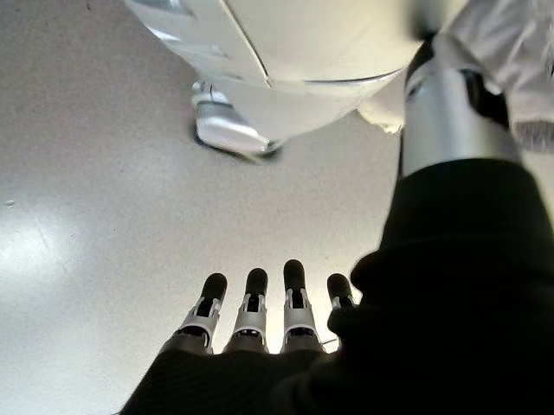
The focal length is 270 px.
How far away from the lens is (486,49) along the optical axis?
24.4 centimetres

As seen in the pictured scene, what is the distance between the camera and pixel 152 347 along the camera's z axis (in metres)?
0.678

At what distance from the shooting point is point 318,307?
2.263 feet

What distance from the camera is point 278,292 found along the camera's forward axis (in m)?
0.666

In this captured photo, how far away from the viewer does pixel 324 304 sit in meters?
0.689

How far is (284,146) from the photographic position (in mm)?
567

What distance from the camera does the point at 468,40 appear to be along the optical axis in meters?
0.250

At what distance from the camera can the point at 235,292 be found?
0.656m

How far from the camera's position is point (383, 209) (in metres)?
0.630
